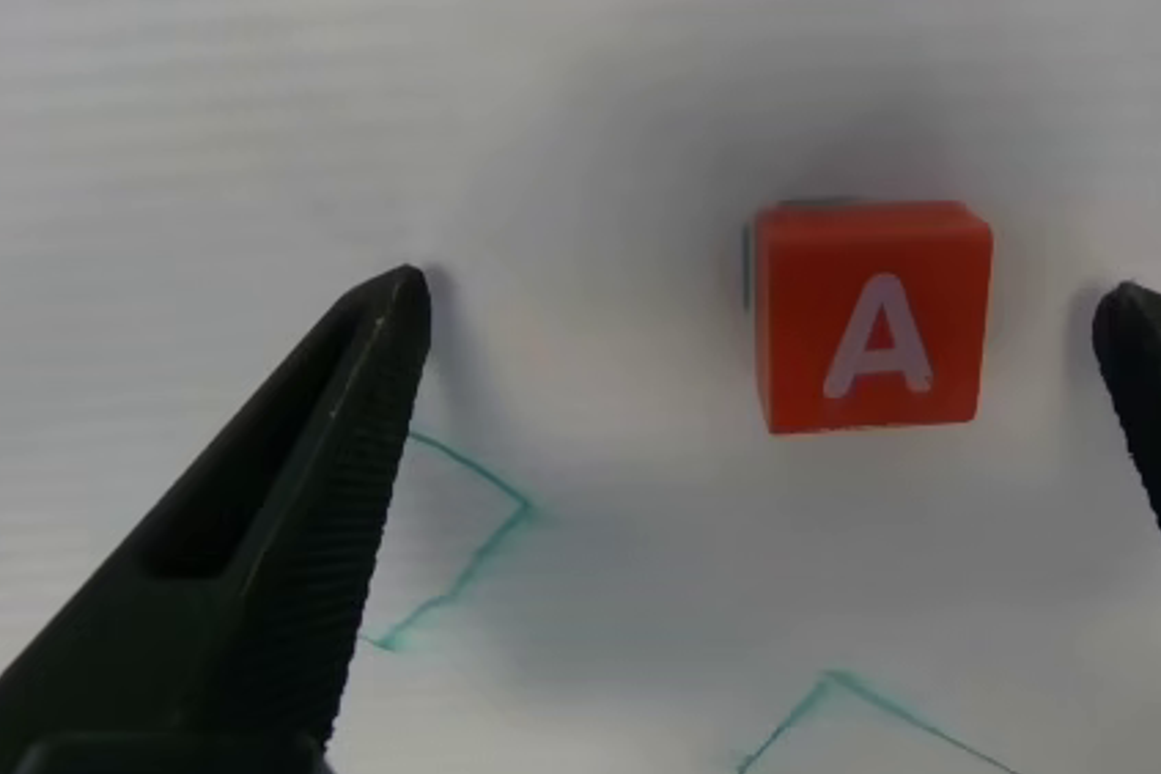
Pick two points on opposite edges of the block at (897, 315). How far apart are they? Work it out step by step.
Real size ≈ 3.1 cm
Endpoints: (757, 319), (987, 314)
Apparent size = √((987 − 757)² + (319 − 314)²) = 230 px
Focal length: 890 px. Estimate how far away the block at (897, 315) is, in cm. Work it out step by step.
Distance from the camera = focal length × real size ÷ apparent size = 890 × 3.1 ÷ 230 = 12.0 cm
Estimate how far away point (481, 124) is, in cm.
12.1
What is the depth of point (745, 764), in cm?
17.1
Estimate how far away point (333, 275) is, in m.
0.13
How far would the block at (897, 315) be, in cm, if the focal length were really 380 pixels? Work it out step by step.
Distance from the camera = focal length × real size ÷ apparent size = 380 × 3.1 ÷ 230 = 5.1 cm
